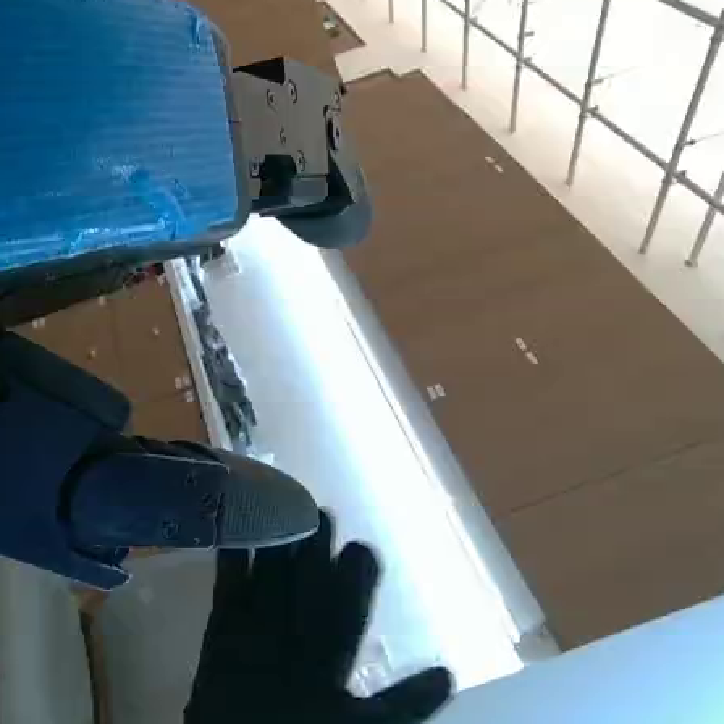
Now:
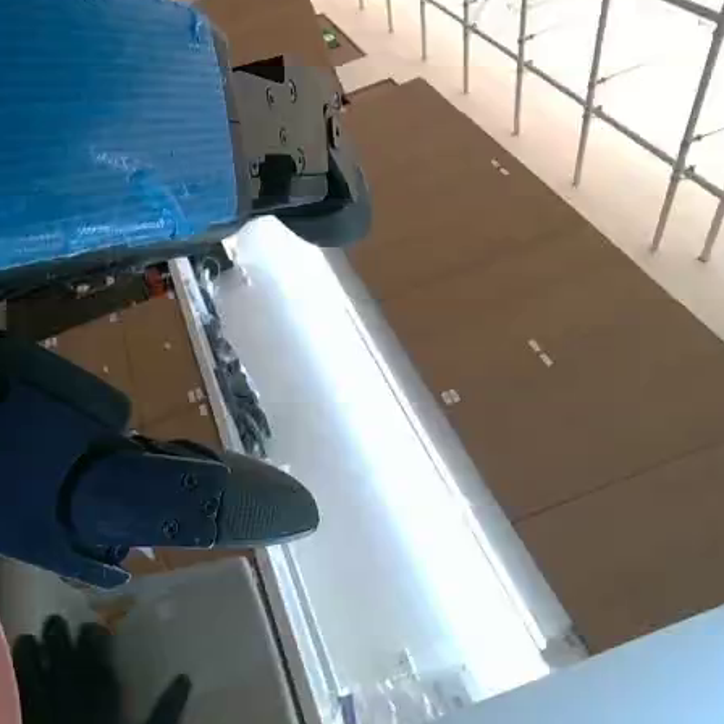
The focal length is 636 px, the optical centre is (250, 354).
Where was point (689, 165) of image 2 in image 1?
[681, 169]
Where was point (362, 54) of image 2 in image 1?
[362, 43]
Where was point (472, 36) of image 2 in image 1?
[472, 30]
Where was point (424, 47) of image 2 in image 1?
[424, 39]
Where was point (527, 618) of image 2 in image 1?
[503, 612]
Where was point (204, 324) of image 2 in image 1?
[193, 310]
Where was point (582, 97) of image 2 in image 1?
[579, 97]
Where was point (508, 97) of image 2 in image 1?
[505, 94]
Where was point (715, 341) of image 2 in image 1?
[698, 346]
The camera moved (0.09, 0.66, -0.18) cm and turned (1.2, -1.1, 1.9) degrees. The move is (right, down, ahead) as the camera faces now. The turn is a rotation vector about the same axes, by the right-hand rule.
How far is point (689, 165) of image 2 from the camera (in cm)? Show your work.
Match in image 1: (681, 169)
Lens distortion: small
Without the rotation = (681, 169) rotated by (-1.2, 1.1, -1.9) degrees = (690, 167)
Parallax in y = 167 - 165 = 2 px, too small to triangulate
Depth: about 263.5 cm
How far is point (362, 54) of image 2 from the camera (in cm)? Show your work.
Match in image 1: (362, 43)
Lens distortion: small
Without the rotation = (362, 43) rotated by (-1.2, 1.1, -1.9) degrees = (363, 55)
Parallax in x = 363 - 362 = 1 px, too small to triangulate
Depth: about 396.6 cm
